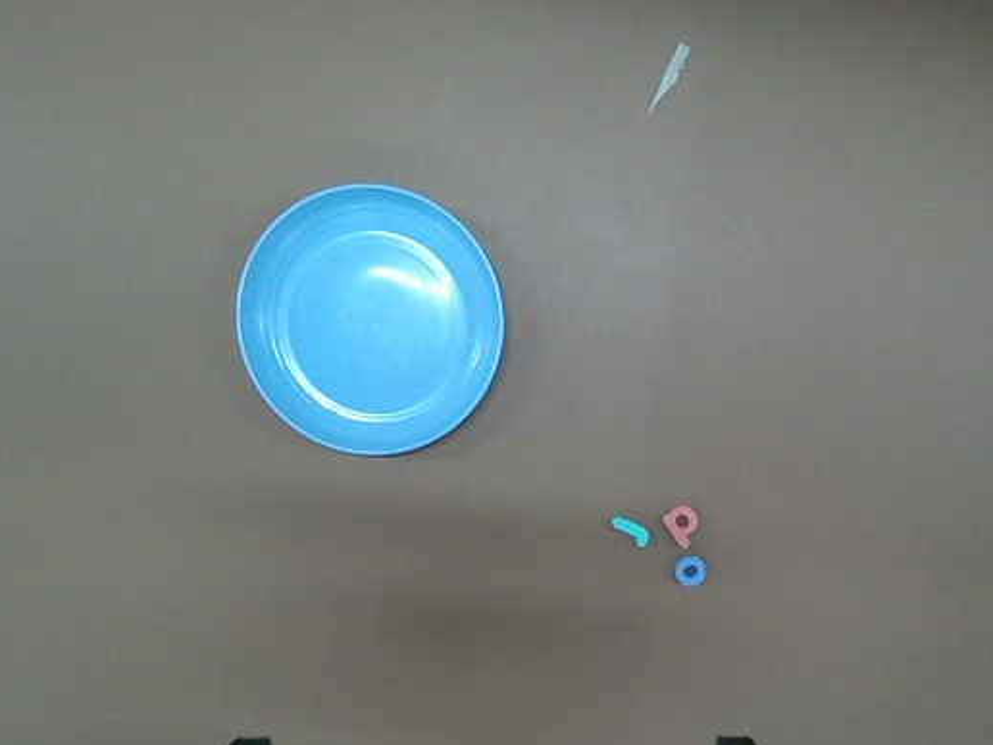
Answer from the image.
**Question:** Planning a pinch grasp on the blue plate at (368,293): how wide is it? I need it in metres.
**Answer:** Around 0.199 metres.

